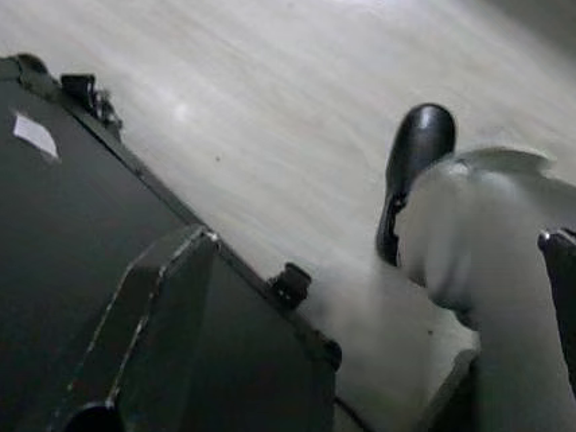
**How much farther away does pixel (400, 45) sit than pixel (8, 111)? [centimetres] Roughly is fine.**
Pixel (400, 45) sits 21 cm further back.

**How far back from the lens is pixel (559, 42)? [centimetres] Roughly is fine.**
59 cm.

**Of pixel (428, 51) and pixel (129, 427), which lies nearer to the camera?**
Pixel (129, 427) is the nearer one.

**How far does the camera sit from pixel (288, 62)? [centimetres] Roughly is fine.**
Depth: 62 cm.

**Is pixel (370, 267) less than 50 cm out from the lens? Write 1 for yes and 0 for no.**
0

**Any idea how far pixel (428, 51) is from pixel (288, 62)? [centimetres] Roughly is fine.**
That's roughly 16 cm.

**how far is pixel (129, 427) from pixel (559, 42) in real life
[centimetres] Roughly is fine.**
It's about 66 cm.

